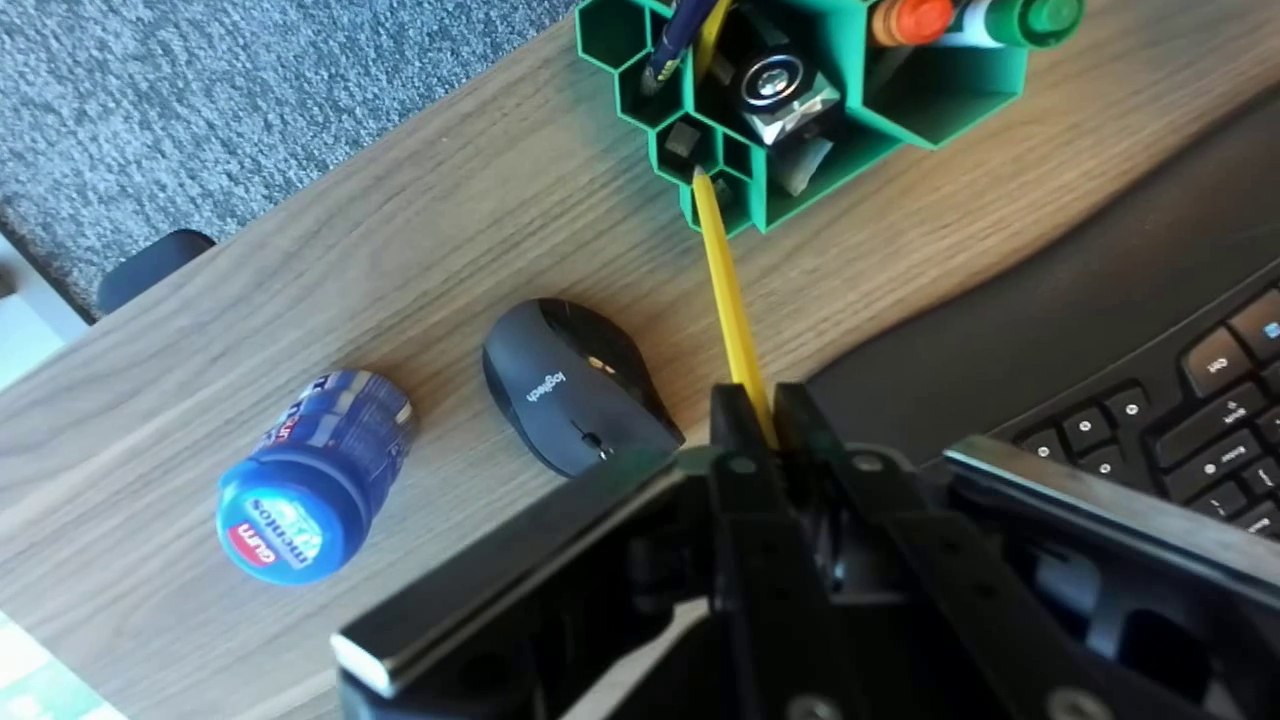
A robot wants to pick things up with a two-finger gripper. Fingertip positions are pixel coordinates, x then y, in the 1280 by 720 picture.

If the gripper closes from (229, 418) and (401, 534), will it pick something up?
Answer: Yes

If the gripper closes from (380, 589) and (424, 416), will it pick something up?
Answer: No

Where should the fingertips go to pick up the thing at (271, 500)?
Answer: [[223, 433], [397, 532]]

